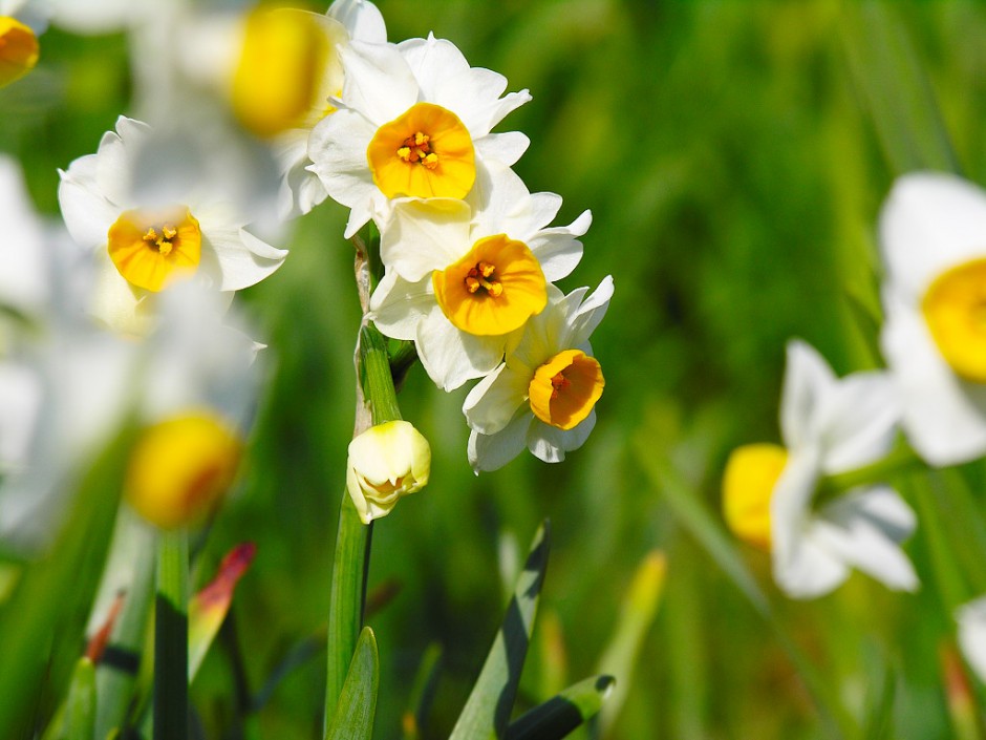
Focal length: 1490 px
Measured across, the blurred yellow flower cup at (x=181, y=468) comes to 1.3 cm.
As the crow flies, the white petal at (x=804, y=394) to the narcissus flower at (x=800, y=469) is 1.5 cm.
The distance between the lens and the narcissus flower at (x=800, y=469) is 21.7 cm.
The overall length of the flower center at (x=281, y=70) works out to 1.4 cm.
Lengthwise, the narcissus flower at (x=800, y=469) comes in at around 3.7 cm.
